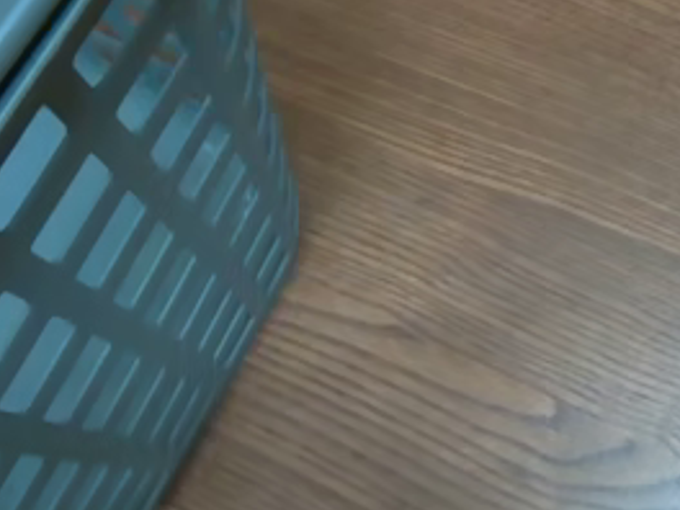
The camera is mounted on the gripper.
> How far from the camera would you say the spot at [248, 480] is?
roughly 39.0 cm
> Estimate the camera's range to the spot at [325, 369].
roughly 40.1 cm
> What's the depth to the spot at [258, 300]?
roughly 38.5 cm
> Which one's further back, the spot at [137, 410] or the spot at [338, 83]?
the spot at [338, 83]
